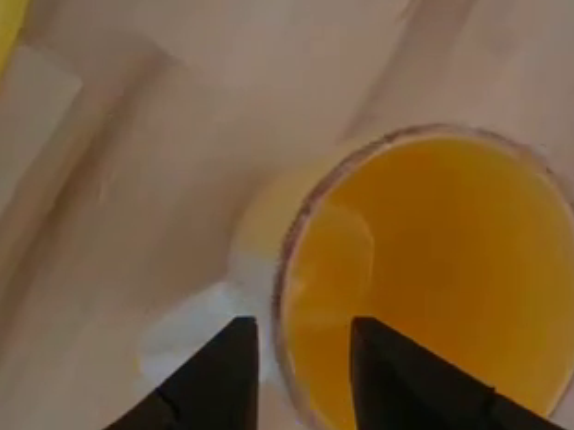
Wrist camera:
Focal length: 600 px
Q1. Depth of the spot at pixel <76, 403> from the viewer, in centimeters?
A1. 21.3 cm, roughly.

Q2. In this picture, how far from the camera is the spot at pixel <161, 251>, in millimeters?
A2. Somewhere near 220 mm.

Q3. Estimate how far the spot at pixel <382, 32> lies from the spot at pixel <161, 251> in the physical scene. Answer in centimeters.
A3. Around 12.4 cm, point to point.

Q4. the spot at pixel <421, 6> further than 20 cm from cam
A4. Yep.

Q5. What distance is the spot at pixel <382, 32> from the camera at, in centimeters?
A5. That's 24.5 cm.

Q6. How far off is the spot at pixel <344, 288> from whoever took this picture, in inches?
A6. Approximately 8.9 in.

